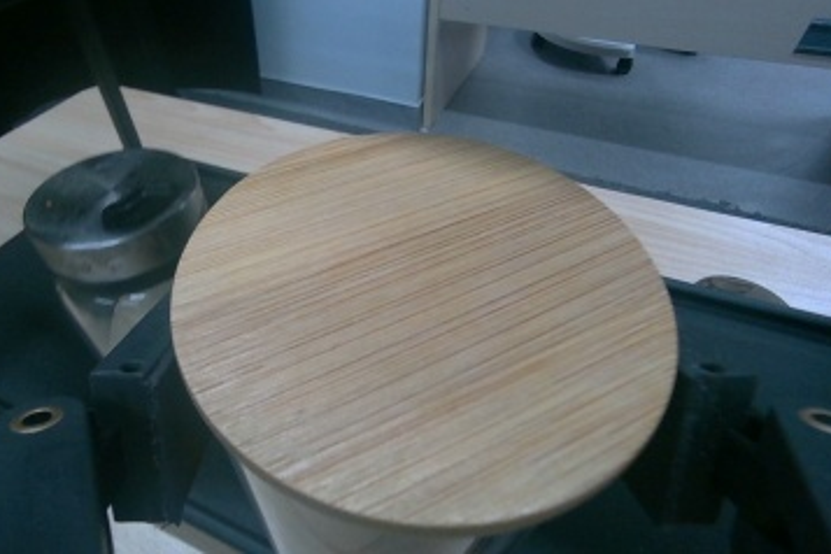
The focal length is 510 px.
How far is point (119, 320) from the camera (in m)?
0.16
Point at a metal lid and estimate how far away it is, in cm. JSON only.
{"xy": [115, 217], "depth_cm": 14.5}
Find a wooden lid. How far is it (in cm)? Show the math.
Pixel: (422, 329)
Edge pixels: (173, 312), (677, 354)
Apparent size = √((677 - 173)² + (354 - 312)²) = 506 px
Actual size ≈ 6.6 cm
Distance from the camera = focal length · actual size / apparent size = 510 · 6.6 / 506 = 6.7 cm
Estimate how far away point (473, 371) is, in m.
0.06
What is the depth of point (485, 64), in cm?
187.9
